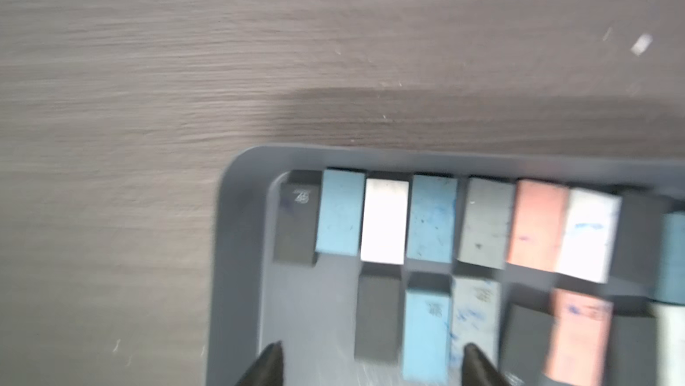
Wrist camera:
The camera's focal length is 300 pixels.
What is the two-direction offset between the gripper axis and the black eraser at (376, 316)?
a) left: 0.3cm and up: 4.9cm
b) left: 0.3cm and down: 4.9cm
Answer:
b) left: 0.3cm and down: 4.9cm
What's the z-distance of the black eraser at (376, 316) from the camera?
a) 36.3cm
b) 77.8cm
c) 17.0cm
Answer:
c) 17.0cm
